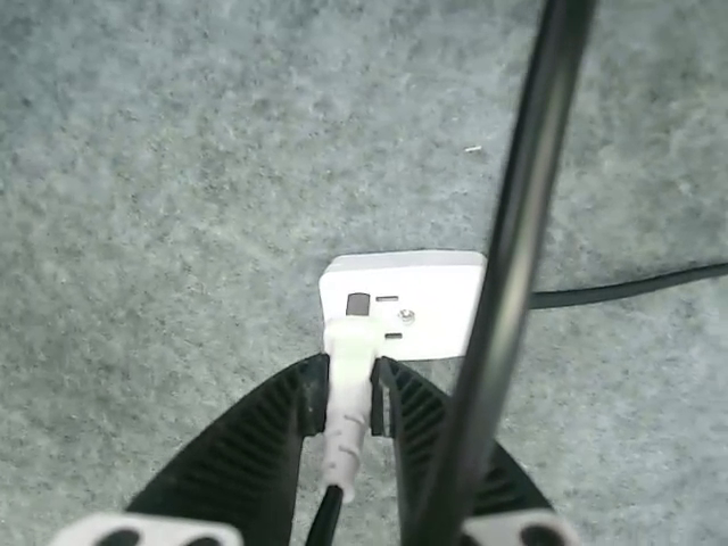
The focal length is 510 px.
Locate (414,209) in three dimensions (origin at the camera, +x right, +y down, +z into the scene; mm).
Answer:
(12, -20, 158)

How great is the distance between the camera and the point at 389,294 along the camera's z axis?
0.150 metres

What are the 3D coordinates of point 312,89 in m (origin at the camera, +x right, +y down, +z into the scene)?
(-0.018, -0.054, 0.150)

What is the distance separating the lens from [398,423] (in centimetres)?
10.7

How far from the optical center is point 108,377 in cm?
20.1

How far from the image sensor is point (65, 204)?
176mm

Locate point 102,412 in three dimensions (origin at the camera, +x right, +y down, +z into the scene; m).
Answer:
(-0.110, 0.056, 0.208)

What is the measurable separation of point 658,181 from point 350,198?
3.47 inches

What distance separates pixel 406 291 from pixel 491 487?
0.244 ft

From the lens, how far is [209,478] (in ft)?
0.279

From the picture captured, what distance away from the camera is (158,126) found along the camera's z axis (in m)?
0.161

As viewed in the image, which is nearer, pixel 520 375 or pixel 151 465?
pixel 520 375

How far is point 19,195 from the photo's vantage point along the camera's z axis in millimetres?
178

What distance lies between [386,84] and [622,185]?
7.3 centimetres

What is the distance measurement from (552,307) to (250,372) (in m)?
0.108

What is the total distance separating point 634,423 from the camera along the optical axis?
17.2 centimetres

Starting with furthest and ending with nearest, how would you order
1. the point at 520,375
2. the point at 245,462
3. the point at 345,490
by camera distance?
the point at 520,375 > the point at 345,490 > the point at 245,462

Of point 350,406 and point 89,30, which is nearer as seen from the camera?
point 350,406

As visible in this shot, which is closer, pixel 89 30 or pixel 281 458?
pixel 281 458

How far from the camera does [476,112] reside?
0.477ft

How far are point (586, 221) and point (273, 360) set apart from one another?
0.115 m

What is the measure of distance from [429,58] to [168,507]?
0.406 ft

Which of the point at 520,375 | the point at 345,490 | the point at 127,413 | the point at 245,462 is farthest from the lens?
the point at 127,413
